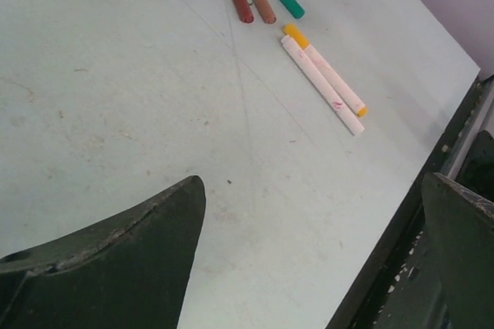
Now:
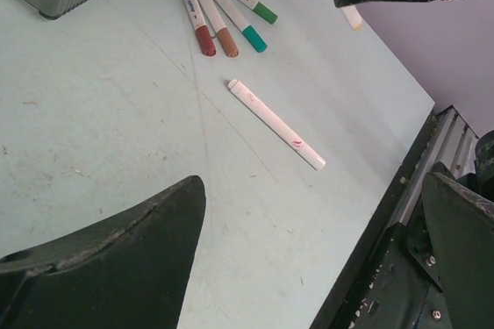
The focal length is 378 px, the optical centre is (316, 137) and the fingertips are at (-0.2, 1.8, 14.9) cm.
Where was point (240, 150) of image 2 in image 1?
[279, 115]
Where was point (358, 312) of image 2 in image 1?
[398, 277]
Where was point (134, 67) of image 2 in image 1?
[175, 35]
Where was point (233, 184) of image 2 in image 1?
[273, 149]
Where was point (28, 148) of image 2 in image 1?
[81, 113]
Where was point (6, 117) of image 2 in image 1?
[60, 83]
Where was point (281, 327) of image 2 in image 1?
[321, 287]
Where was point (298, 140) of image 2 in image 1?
[339, 102]
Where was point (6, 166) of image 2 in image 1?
[63, 128]
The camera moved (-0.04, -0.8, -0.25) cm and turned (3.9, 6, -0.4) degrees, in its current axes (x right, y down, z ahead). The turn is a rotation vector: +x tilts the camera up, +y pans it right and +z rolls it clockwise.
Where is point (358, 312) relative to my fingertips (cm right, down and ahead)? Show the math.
In image 1: (398, 277)
Lens distortion: small
With the camera's turn undone = (398, 277) rotated by (-3.9, -6, 0.4) degrees = (358, 305)
Shift in y = 305 - 312 = -7 px, too small to triangulate
Depth ~ 31.5 cm
Right of the camera ~ 3.6 cm
Down from the camera ~ 14.7 cm
Offset = (right, down, depth) - fingertips = (3.6, 14.7, 31.5) - (-0.2, 1.8, 14.9) = (3.8, 12.9, 16.6) cm
Between the fingers? no
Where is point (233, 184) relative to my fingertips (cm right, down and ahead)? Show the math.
In image 1: (273, 149)
Lens distortion: small
With the camera's turn undone = (273, 149) rotated by (-3.9, -6, 0.4) degrees = (232, 175)
Shift in y = 175 - 184 = -9 px, too small to triangulate
Depth ~ 30.7 cm
Right of the camera = (x - centre x) * depth / focal length = (233 - 316) * 30.7 / 378 = -6.7 cm
Down from the camera = (y - centre y) * depth / focal length = (184 - 137) * 30.7 / 378 = 3.8 cm
Offset = (right, down, depth) - fingertips = (-6.7, 3.8, 30.7) - (-0.2, 1.8, 14.9) = (-6.5, 2.0, 15.8) cm
Between the fingers? no
